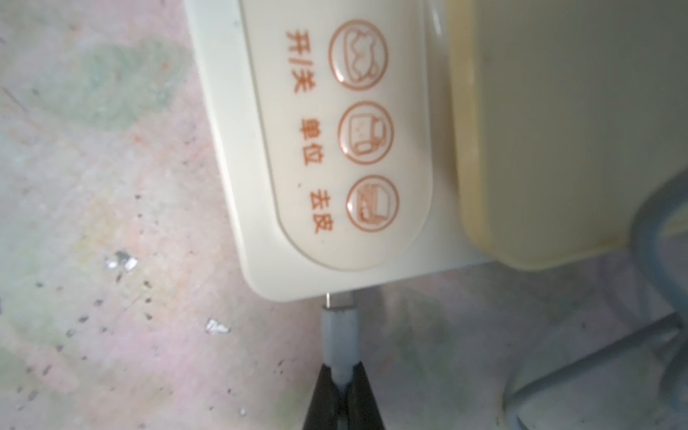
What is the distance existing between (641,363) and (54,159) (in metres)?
0.216

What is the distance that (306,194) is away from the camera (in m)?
0.064

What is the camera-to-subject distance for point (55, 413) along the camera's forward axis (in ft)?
0.279

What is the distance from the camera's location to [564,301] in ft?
0.348

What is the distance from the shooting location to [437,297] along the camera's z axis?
0.096 m

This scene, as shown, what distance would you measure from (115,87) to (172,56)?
16 millimetres

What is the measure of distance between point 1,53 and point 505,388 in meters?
0.179

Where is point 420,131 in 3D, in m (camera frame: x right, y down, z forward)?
(0.018, -0.018, 0.066)

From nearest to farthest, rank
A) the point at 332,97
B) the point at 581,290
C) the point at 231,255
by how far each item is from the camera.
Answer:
the point at 332,97 → the point at 231,255 → the point at 581,290

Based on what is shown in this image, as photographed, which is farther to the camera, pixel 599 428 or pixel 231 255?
pixel 599 428

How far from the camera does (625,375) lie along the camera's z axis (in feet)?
0.395

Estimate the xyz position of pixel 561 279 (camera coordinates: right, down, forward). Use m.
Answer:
(0.078, 0.021, 0.104)

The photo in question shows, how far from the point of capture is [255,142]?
6.0cm

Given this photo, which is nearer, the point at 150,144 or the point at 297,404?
the point at 150,144

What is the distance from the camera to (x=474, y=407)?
0.110 m

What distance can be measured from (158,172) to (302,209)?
0.044 meters

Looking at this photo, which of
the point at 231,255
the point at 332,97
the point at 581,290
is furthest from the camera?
the point at 581,290

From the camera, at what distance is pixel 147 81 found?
7.1 cm

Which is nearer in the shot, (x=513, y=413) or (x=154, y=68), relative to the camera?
(x=154, y=68)

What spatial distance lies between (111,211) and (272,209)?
0.050 m

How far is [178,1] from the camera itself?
0.068 metres

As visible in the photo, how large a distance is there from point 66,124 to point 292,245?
6.5 centimetres

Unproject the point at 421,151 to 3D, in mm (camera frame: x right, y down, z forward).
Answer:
(18, -14, 68)
